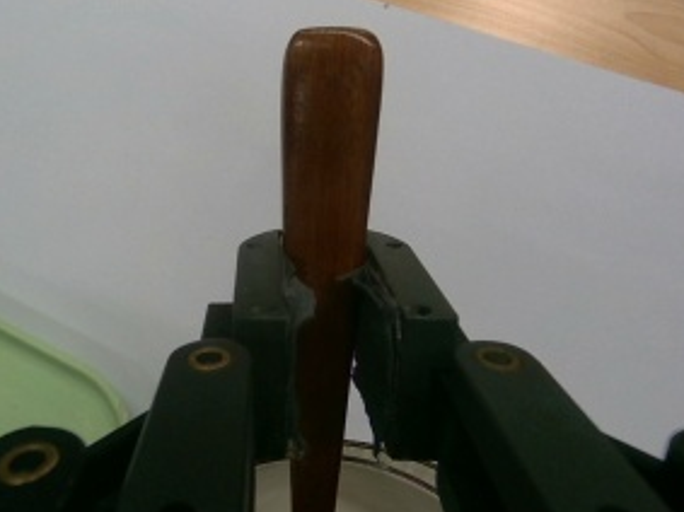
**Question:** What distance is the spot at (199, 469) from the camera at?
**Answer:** Depth: 51 mm.

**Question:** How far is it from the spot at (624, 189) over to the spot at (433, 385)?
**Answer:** Close to 214 mm.

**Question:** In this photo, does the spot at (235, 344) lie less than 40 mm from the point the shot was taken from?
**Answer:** Nope.

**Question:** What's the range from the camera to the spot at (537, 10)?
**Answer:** Around 322 mm.

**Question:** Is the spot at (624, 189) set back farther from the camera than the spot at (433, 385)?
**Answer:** Yep.

